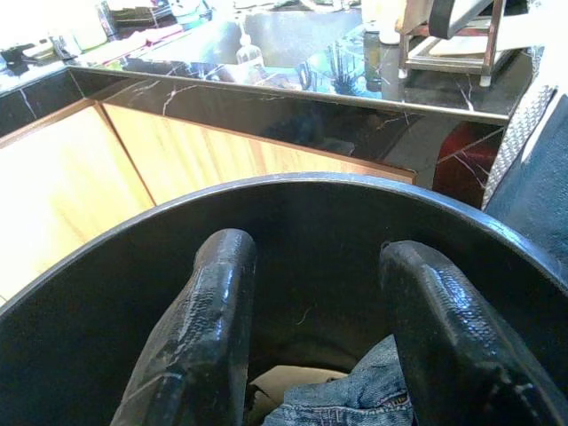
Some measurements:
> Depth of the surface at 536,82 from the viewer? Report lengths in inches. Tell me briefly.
Along the camera's viewing axis, the surface at 536,82 is 11.7 inches out.
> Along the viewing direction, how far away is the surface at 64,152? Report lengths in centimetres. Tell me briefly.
The surface at 64,152 has a depth from the camera of 105.8 centimetres.
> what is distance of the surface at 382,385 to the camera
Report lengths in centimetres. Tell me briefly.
The camera sees the surface at 382,385 at a depth of 22.8 centimetres.
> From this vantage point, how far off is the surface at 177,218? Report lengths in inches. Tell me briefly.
The distance between the lens and the surface at 177,218 is 8.2 inches.
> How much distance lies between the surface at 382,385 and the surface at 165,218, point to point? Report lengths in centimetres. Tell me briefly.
The real-world distance between the surface at 382,385 and the surface at 165,218 is approximately 16.9 centimetres.
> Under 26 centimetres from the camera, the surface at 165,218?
Yes
